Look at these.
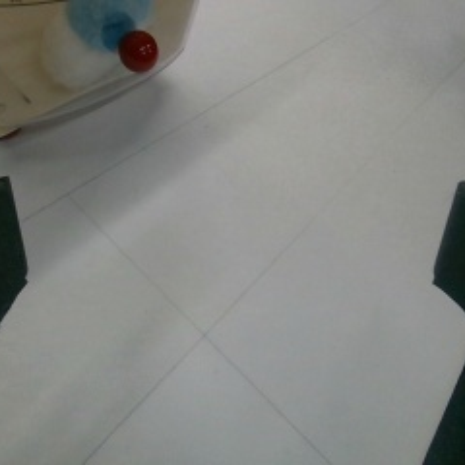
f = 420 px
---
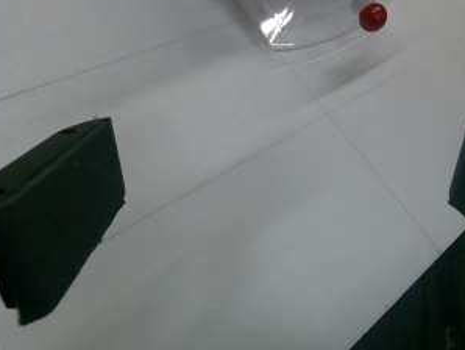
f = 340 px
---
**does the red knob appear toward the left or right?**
right

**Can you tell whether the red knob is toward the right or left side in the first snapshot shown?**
left

